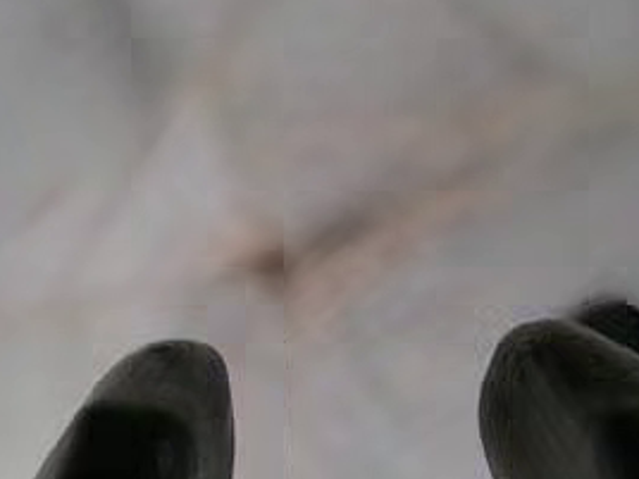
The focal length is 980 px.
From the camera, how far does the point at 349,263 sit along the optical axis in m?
0.68

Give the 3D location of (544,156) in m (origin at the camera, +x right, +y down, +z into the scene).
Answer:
(0.151, -0.054, 0.665)

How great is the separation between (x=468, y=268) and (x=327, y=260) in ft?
0.32

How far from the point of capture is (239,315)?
698 mm

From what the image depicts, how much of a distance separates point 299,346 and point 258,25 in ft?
0.77

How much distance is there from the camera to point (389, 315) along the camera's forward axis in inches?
26.63

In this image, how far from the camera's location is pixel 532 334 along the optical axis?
0.369 ft

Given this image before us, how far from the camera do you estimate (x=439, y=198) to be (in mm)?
673

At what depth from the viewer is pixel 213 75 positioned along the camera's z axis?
72.1cm

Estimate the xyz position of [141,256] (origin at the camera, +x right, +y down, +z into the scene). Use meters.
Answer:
(-0.132, 0.014, 0.724)

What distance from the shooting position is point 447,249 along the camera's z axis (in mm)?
672

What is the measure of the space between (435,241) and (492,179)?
57 mm

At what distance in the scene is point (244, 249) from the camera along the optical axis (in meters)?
0.70

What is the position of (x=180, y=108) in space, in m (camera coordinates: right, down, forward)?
(-0.103, -0.095, 0.727)

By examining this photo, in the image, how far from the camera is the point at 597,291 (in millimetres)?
655
